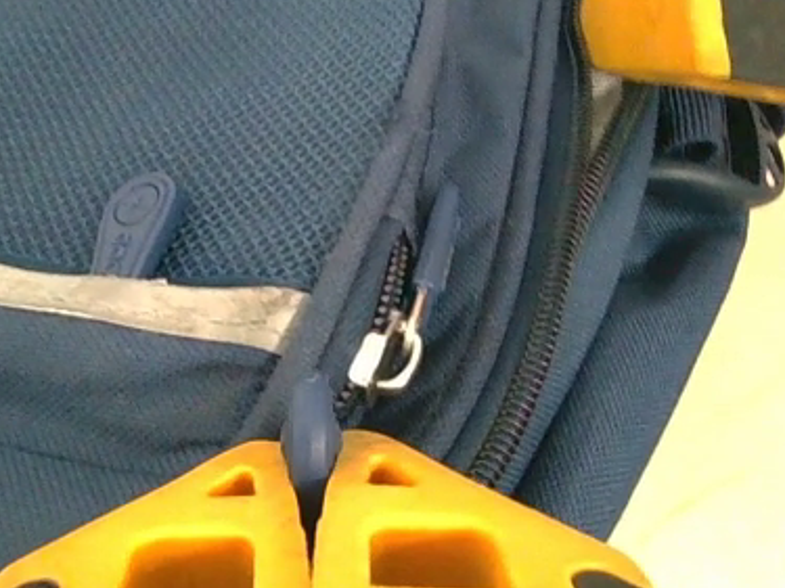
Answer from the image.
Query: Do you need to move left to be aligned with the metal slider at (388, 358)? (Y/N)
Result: N
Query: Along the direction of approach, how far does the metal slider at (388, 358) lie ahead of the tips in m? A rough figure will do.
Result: 0.03
